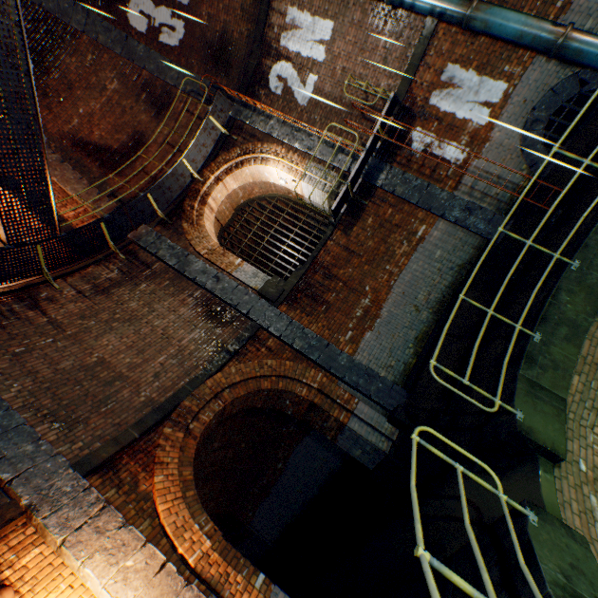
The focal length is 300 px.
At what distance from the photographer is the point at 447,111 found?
8.18 metres

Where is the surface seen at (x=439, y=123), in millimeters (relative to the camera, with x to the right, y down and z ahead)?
(3879, -4811, 8328)

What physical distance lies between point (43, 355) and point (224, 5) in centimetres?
1140

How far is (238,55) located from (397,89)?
5488 mm

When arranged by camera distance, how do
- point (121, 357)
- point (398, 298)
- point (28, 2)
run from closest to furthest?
point (121, 357), point (398, 298), point (28, 2)

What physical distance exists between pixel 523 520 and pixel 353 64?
10.7 m

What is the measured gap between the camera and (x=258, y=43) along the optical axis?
9.64 m

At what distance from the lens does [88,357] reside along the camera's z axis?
6620 mm

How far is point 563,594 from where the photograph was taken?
2.38m

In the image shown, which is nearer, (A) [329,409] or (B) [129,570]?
(B) [129,570]

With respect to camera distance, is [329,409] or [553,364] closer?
[553,364]

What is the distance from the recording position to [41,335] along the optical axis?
6.63 m

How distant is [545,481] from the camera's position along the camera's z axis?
3742 millimetres

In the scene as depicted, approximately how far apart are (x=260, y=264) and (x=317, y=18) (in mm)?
11535

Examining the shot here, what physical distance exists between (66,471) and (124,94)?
38.8ft

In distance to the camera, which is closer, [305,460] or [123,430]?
[123,430]

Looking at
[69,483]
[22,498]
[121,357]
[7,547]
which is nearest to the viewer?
[7,547]

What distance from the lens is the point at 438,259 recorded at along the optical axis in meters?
8.76

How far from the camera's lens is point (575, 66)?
265 inches

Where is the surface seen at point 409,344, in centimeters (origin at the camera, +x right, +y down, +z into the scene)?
(304, 124, 832)

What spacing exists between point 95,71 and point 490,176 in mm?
13065

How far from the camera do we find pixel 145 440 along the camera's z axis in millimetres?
5635

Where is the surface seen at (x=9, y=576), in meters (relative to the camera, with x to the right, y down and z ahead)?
(-3.28, 3.14, 3.46)
